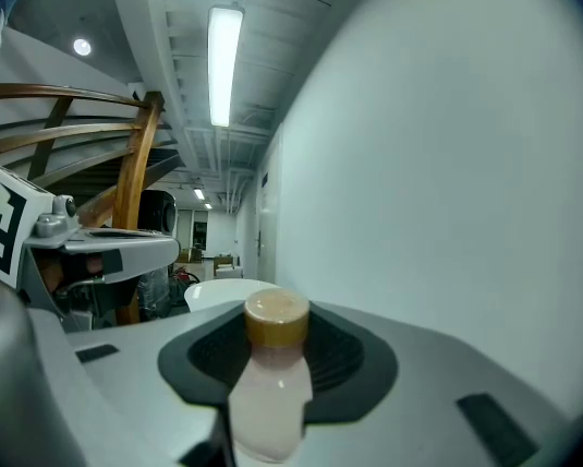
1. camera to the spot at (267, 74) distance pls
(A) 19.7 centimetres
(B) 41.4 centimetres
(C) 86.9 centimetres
C
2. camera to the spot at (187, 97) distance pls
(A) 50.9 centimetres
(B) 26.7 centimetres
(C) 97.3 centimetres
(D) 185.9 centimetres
C
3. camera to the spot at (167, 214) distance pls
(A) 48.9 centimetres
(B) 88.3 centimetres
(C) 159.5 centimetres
C
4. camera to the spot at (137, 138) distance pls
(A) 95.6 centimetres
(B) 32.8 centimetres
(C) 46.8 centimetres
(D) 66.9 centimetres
D
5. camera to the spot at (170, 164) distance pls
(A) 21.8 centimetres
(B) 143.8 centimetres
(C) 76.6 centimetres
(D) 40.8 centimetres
B
